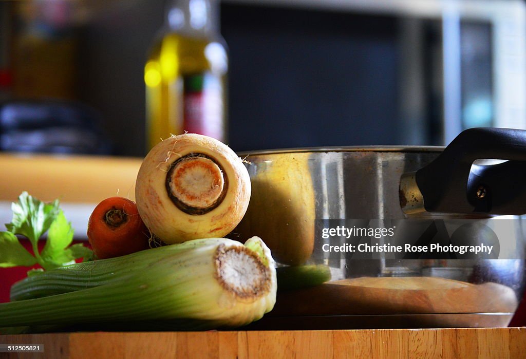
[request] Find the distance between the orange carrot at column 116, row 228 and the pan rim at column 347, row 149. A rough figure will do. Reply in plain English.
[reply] About 164 mm, straight-line.
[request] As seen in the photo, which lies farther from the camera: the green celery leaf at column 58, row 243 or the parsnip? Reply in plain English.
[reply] My answer is the green celery leaf.
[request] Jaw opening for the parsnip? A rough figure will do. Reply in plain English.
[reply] Maybe 71 mm.
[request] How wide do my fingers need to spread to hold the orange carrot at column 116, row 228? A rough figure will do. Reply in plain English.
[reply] That'd be about 38 mm.
